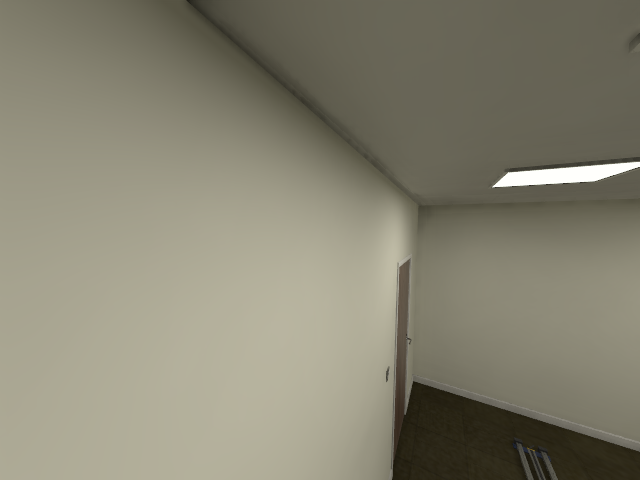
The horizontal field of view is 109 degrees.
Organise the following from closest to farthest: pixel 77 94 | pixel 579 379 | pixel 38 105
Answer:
pixel 38 105, pixel 77 94, pixel 579 379

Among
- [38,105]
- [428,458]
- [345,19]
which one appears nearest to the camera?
[38,105]

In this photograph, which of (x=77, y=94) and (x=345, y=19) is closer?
(x=77, y=94)

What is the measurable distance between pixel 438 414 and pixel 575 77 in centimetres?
363.6

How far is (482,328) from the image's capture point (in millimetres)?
3085

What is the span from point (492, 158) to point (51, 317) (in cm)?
150.7

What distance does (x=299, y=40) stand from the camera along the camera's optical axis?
427mm

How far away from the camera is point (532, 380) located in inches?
112.44

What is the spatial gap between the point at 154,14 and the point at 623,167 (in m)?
2.017

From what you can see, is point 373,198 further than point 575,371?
No

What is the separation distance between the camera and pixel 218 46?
40.5 cm

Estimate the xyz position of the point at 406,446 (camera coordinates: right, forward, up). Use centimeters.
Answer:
(93.6, 246.7, -223.4)

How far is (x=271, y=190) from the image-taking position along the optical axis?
54.2 centimetres

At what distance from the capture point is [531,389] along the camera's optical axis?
2.864 meters

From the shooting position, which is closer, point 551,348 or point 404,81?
point 404,81

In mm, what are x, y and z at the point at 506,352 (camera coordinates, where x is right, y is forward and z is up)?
(2429, 2970, -1465)

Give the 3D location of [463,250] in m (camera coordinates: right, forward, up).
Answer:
(1.984, 3.153, -0.145)

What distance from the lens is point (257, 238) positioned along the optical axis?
1.664 feet

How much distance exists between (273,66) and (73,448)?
0.685 m

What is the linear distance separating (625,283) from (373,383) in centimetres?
314.0

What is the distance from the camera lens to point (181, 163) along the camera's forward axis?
0.357 m

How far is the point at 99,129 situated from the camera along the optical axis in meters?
0.272

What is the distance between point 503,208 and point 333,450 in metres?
3.295
